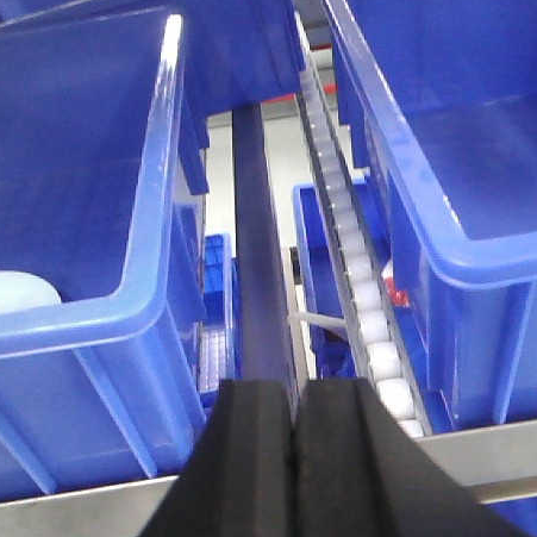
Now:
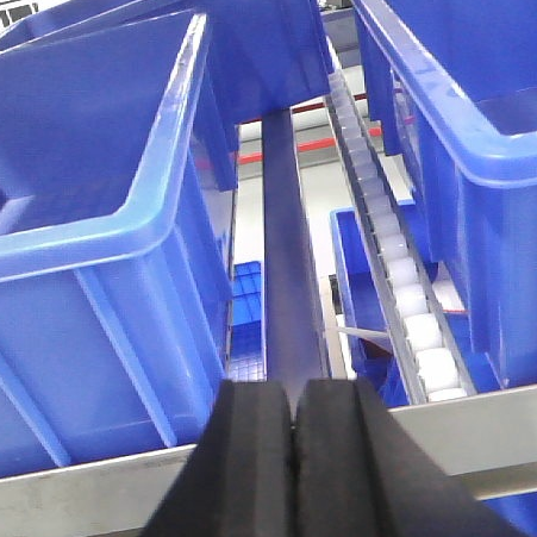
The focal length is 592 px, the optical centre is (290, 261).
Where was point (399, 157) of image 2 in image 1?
[367, 170]
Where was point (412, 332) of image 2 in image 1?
[374, 360]
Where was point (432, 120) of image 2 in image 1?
[404, 199]
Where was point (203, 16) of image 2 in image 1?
[177, 19]
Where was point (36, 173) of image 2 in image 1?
[0, 160]
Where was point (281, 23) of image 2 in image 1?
[255, 22]
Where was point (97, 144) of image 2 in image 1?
[64, 134]
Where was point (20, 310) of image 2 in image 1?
[18, 375]
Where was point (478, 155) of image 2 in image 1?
[444, 257]
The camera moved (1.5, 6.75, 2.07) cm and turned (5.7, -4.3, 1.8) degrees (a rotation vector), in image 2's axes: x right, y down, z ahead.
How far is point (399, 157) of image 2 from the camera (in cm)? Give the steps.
Match in image 1: (367, 170)
Lens distortion: small
Without the rotation = (367, 170) rotated by (-5.7, 4.3, -1.8) degrees = (410, 226)
Shift in y = 226 − 157 = 69 px
Pixels from centre = 226 − 261 = -35 px
Depth = (focal length × move down − pixels from centre × move ahead) / shift = (592 × 6.75 − (-35) × 2.07) / 69 = (3996 − (-72.45)) / 69 = 4068.45 / 69 = 59.0 cm
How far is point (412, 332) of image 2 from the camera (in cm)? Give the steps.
Match in image 1: (374, 360)
Lens distortion: small
Without the rotation = (374, 360) rotated by (-5.7, 4.3, -1.8) degrees = (426, 420)
Shift in y = 420 − 332 = 88 px
Pixels from centre = 420 − 261 = 159 px
Depth = (focal length × move down − pixels from centre × move ahead) / shift = (592 × 6.75 − 159 × 2.07) / 88 = (3996 − 329.13) / 88 = 3666.87 / 88 = 41.7 cm
